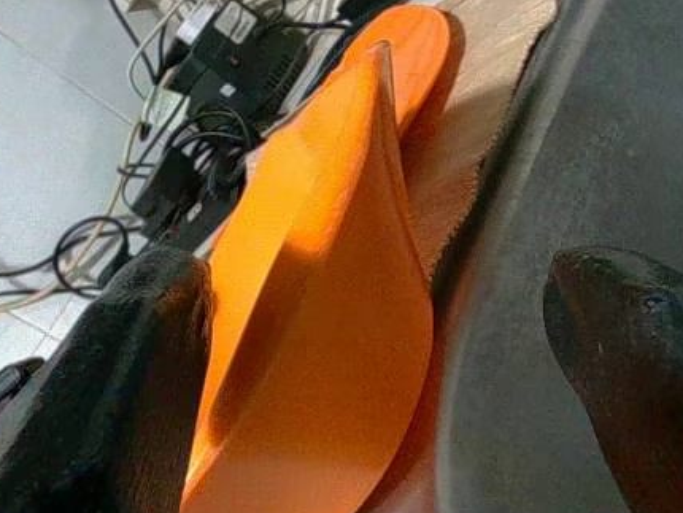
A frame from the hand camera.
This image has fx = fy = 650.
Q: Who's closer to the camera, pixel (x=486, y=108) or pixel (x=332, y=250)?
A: pixel (x=332, y=250)
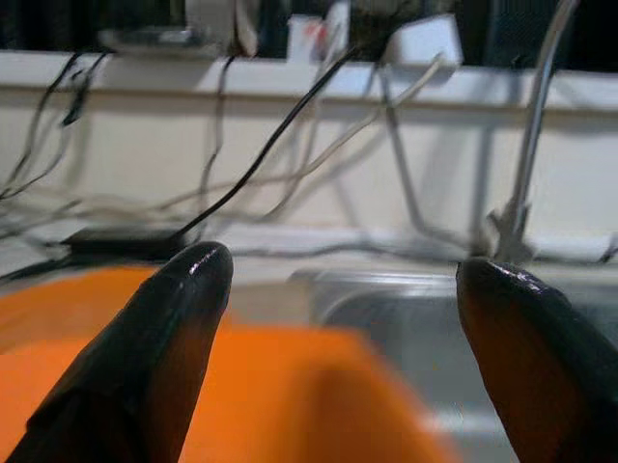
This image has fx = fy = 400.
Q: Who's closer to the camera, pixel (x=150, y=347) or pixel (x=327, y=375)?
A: pixel (x=150, y=347)
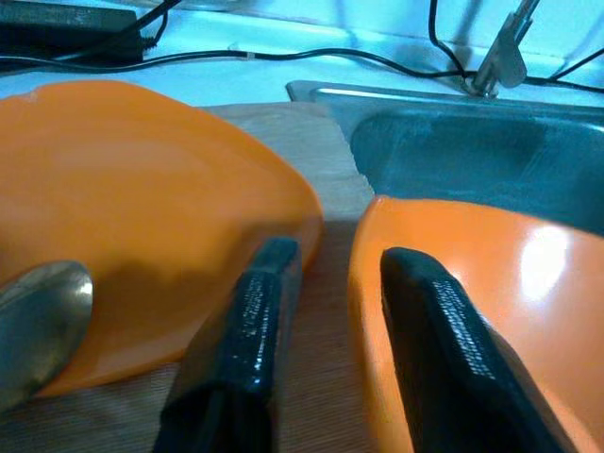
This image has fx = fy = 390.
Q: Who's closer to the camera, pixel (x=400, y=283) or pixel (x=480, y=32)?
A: pixel (x=400, y=283)
